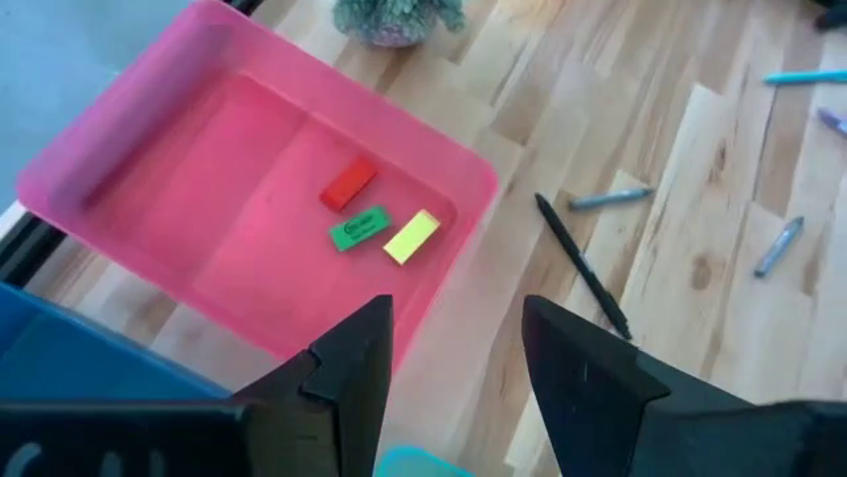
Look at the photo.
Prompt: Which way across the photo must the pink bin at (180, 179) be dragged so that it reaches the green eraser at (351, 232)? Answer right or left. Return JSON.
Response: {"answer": "right"}

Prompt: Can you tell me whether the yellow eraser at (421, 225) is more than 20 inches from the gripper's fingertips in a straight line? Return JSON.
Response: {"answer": false}

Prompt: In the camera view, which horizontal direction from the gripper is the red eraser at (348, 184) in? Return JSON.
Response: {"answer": "left"}

